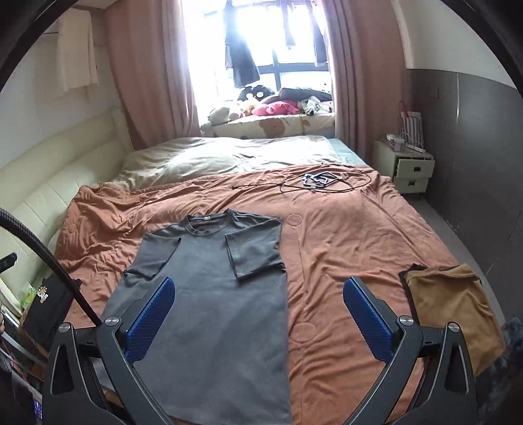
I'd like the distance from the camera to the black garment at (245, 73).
1.63 m.
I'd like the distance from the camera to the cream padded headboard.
1.16 m.
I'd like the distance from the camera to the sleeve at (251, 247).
0.59 m.
